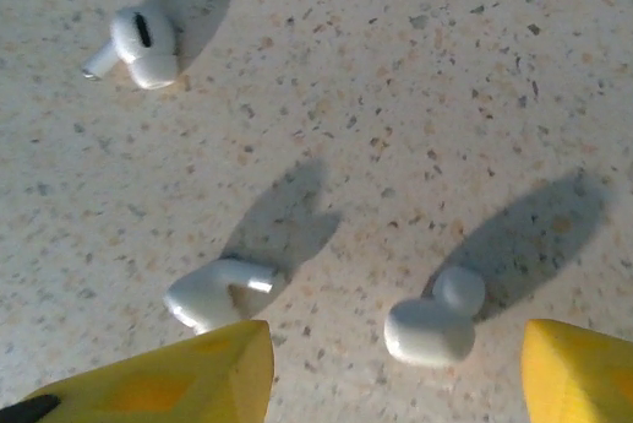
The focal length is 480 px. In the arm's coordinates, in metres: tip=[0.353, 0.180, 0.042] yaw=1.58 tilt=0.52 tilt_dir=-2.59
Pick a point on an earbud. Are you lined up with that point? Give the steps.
Earbud: pixel (143, 42)
Where the gripper would land: (416, 317)
Gap right in the image ≈ -0.074 m
Gap up in the image ≈ 0.068 m
Image right, in the arm's axes = (cos(yaw), sin(yaw)) = (cos(1.58), sin(1.58)) = (-0.009, 1.000)
Image up, in the arm's axes = (-sin(yaw), cos(yaw)) = (-1.000, -0.009)
Move = gap right · image right + gap up · image up = -0.074 · (-0.009, 1.000) + 0.068 · (-1.000, -0.009) = (-0.067, -0.075) m
Target = tip + move = (0.353, 0.180) + (-0.067, -0.075) = (0.286, 0.105) m
Length of the move = √((-0.067)² + (-0.075)²) = 0.101 m
Lined up (within 0.02 m)? 0.101 ≥ 0.02, so no
